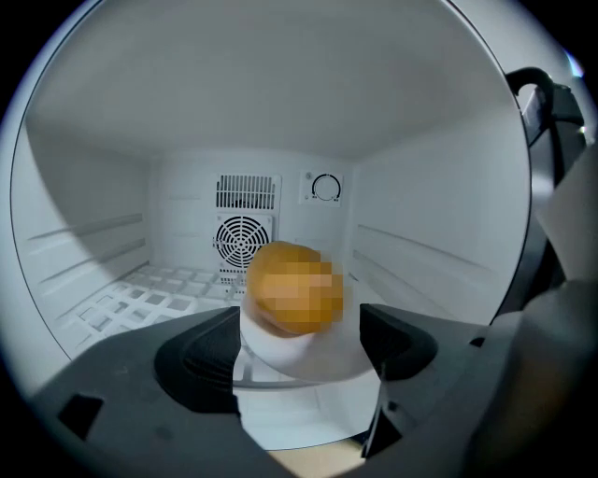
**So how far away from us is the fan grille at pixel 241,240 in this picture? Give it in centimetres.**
18.9 centimetres

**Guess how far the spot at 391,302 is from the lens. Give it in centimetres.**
12.1 centimetres

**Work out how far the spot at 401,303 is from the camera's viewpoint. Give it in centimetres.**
10.9 centimetres

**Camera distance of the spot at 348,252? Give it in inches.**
8.2 inches

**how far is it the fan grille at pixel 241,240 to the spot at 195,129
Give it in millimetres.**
151 millimetres

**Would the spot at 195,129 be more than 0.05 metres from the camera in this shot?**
Yes

